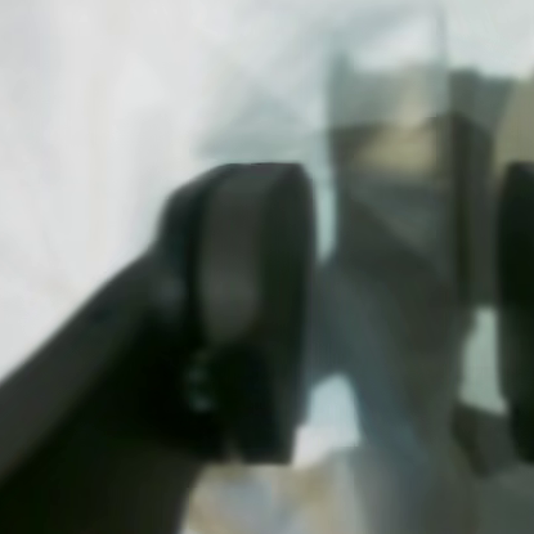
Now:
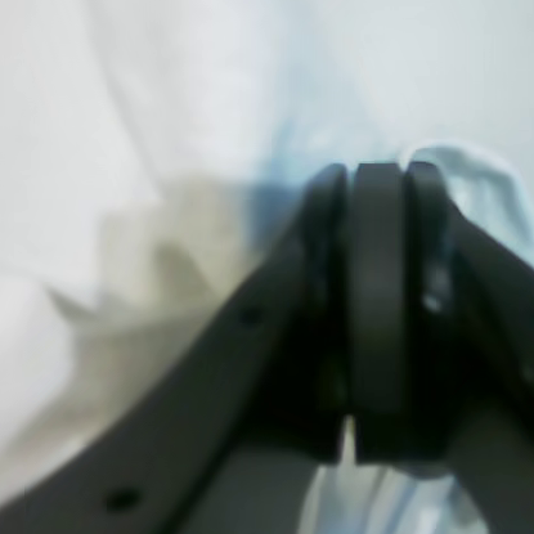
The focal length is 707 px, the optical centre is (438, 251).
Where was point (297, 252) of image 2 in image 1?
on the gripper
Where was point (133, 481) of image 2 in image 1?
on the gripper
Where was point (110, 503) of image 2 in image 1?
on the gripper
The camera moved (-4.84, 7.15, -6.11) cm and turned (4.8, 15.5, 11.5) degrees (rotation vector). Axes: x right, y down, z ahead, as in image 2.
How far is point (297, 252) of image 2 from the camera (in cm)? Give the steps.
In image 1: it moves with the camera, so can't triangulate
Estimated depth: about 9.7 cm
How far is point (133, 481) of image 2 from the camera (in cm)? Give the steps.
In image 1: it moves with the camera, so can't triangulate
Estimated depth: about 6.0 cm
